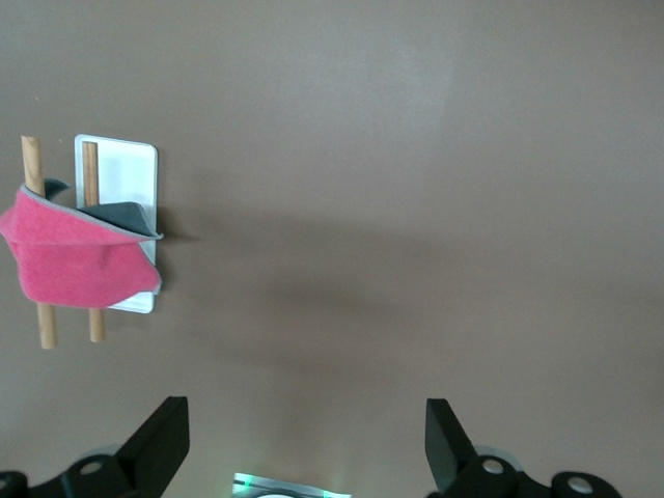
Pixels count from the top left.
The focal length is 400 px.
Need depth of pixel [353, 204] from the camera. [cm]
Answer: 53.7
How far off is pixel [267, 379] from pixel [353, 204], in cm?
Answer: 29.8
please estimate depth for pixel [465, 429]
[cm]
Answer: 62.5
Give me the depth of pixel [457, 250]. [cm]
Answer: 54.8
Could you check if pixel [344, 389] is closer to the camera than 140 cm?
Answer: Yes
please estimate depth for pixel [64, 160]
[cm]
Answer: 53.7
